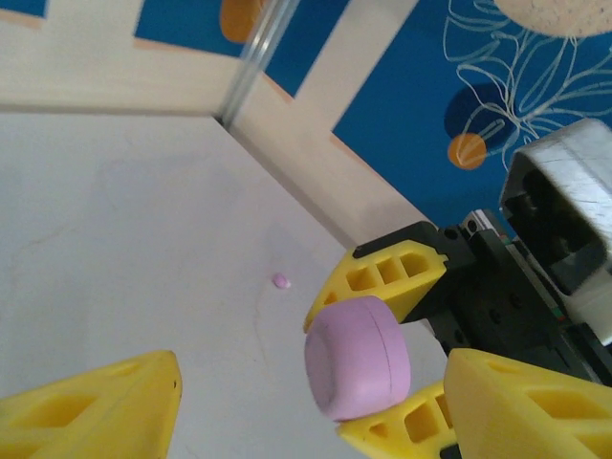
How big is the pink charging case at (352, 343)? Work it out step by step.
Actual size: about 3.9 cm
Edges: (342, 301), (369, 414)
Size in pixels = sqrt((369 - 342)^2 + (414 - 301)^2) = 116 px
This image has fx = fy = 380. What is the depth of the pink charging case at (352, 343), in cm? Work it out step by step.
Distance from the camera = focal length * actual size / size in pixels = 380 * 3.9 / 116 = 12.8 cm
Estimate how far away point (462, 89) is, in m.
0.625
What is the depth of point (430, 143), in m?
0.670
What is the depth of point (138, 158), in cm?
58.4
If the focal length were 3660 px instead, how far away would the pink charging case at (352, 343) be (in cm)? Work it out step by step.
Distance from the camera = focal length * actual size / size in pixels = 3660 * 3.9 / 116 = 123.1 cm
